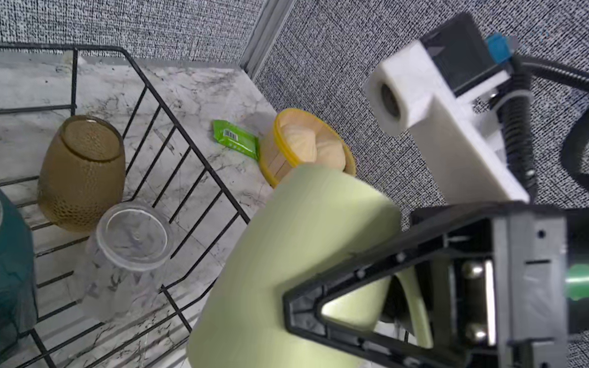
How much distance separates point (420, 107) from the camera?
15.3 centimetres

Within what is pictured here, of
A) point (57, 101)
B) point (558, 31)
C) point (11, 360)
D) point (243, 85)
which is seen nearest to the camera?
point (11, 360)

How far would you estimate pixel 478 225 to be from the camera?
0.402 ft

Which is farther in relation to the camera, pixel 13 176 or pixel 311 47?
pixel 311 47

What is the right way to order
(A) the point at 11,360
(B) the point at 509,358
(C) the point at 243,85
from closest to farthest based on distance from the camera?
(B) the point at 509,358 < (A) the point at 11,360 < (C) the point at 243,85

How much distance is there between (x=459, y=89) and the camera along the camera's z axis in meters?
0.156

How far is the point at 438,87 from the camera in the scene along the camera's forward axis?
15.1 centimetres

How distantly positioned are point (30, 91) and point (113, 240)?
25.7 cm

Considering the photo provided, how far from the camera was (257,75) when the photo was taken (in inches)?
30.06

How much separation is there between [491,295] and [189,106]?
49.3cm

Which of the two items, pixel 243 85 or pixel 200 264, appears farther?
pixel 243 85

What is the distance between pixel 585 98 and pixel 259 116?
45.2 cm

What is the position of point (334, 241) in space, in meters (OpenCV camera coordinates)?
(0.015, 0.022, 0.133)

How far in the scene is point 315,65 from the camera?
69.2 cm

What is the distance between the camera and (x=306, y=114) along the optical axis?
0.591m

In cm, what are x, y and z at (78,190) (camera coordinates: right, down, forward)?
(-17.9, 0.5, 25.8)

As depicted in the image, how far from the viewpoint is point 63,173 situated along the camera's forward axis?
251mm

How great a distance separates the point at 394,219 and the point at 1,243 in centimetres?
18.5

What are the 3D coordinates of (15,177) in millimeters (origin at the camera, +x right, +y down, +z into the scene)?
(-269, -6, 294)

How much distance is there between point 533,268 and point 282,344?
8.8 centimetres

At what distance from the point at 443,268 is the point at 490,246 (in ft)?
0.052

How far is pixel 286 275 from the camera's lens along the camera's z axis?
0.128 meters
